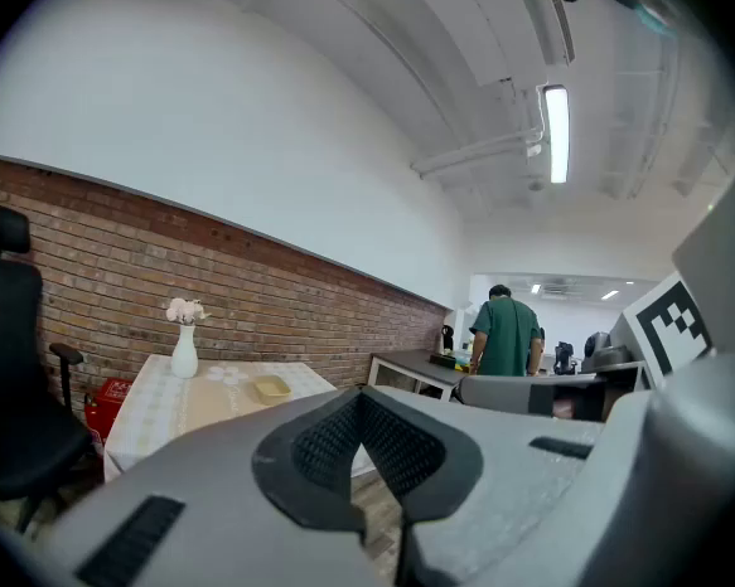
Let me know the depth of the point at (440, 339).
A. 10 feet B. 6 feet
A.
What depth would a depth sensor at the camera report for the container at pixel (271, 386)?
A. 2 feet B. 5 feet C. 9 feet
A.
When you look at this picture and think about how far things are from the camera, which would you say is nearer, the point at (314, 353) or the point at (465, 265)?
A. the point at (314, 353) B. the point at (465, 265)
A.
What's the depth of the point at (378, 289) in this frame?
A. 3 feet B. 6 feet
B.
